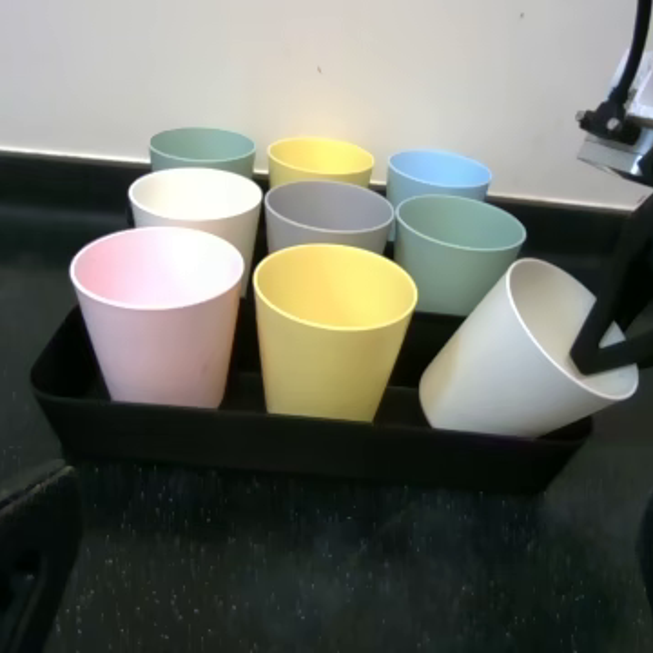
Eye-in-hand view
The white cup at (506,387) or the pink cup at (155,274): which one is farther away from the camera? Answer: the pink cup
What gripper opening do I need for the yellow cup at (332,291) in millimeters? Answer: 64 millimetres
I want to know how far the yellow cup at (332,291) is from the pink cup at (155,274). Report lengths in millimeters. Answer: 90 millimetres
